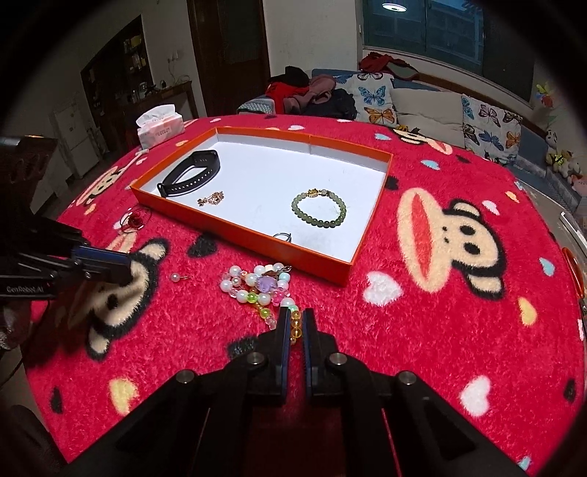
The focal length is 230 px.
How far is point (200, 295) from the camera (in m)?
0.169
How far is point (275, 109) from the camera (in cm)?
121.5
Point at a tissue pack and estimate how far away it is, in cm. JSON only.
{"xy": [160, 127], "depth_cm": 41.1}
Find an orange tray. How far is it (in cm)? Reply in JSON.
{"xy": [234, 228], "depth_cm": 17.7}
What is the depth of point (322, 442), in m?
0.096
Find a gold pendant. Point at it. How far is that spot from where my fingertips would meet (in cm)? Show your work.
Where the fingertips would meet: pixel (296, 315), depth ≈ 12.9 cm
Gold pendant: pixel (211, 198), depth ≈ 24.9 cm
Forward = object depth - fingertip depth = 24.9 - 12.9 = 12.0 cm
Right of the fingertips ≈ -9.9 cm
Down from the fingertips ≈ -10.1 cm
Total distance = sqrt(forward^2 + right^2 + down^2) = sqrt(12.0^2 + (-9.9)^2 + (-10.1)^2) = 18.5 cm
